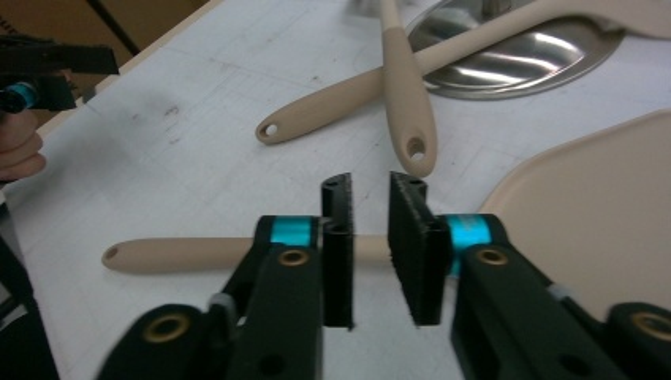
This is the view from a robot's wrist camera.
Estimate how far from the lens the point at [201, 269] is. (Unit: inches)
Roughly 7.9 inches from the viewpoint.
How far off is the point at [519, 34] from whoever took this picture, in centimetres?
That's 22.1 centimetres.
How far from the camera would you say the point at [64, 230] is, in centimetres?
That's 27.7 centimetres.
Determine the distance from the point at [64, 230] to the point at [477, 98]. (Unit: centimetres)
The distance is about 32.9 centimetres.
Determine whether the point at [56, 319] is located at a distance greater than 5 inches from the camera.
yes
